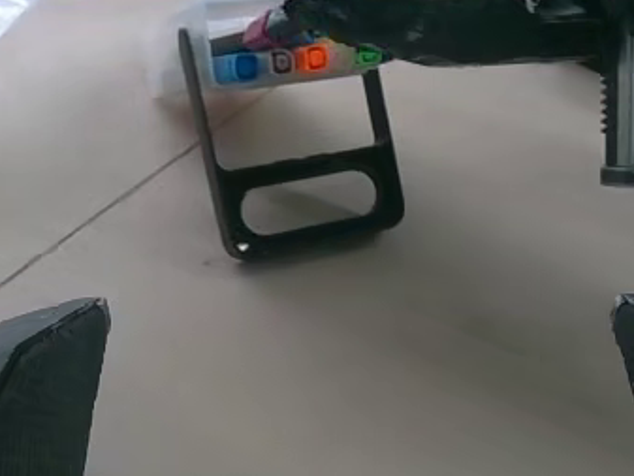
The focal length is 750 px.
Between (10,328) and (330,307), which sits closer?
(10,328)

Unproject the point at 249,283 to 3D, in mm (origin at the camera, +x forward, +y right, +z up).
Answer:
(277, -25, -17)

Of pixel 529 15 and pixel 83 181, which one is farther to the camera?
pixel 83 181

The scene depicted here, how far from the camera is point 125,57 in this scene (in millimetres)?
411

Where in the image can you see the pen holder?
[300, 181]

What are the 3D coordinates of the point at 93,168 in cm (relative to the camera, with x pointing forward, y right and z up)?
(32.7, -9.8, 3.0)

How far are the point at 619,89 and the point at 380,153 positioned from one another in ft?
0.385

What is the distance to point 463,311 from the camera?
0.272 metres

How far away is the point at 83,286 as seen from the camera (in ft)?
0.879

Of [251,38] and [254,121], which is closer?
[251,38]

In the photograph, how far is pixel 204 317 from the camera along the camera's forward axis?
10.26 inches

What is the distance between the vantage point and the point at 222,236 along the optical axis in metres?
0.289

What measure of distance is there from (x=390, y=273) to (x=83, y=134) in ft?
0.530

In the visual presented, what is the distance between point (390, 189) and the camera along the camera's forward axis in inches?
12.19

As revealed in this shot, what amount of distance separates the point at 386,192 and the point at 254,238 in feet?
0.196

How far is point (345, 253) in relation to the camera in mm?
296

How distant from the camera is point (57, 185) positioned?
31.4 centimetres

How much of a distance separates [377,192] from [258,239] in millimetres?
57
